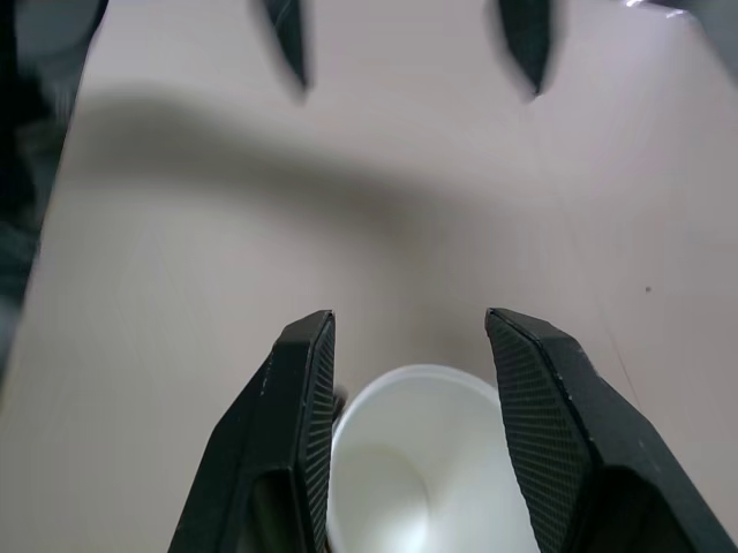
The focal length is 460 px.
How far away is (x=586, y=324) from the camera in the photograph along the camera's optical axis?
35.2cm

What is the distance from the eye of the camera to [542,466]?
7.1cm

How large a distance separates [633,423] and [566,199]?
1.311ft

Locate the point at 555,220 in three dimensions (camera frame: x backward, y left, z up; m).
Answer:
(-0.401, -0.169, 0.051)

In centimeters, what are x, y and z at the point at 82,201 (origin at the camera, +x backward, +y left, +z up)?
(-27.8, 17.4, 4.7)

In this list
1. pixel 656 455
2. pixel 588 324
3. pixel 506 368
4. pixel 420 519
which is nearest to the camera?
pixel 656 455

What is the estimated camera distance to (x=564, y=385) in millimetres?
66

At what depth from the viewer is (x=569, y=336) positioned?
7.8 cm

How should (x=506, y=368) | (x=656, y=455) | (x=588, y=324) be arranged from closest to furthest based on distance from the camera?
(x=656, y=455) → (x=506, y=368) → (x=588, y=324)

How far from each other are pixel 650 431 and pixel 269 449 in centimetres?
5.1

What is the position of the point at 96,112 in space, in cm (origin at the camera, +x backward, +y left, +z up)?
(-31.2, 18.6, 11.5)

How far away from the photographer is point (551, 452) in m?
0.067

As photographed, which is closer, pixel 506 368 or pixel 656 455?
pixel 656 455

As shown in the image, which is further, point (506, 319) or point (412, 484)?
point (412, 484)

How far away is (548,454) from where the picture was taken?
68 millimetres

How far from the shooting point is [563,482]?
0.064 metres

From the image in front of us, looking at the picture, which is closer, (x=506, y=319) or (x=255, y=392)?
(x=255, y=392)

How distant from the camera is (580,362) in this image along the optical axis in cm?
7.1

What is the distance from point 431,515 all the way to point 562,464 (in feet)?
0.674

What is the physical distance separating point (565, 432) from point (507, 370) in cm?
2.6

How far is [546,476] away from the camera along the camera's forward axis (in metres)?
0.069

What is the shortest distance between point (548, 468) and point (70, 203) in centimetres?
30.1
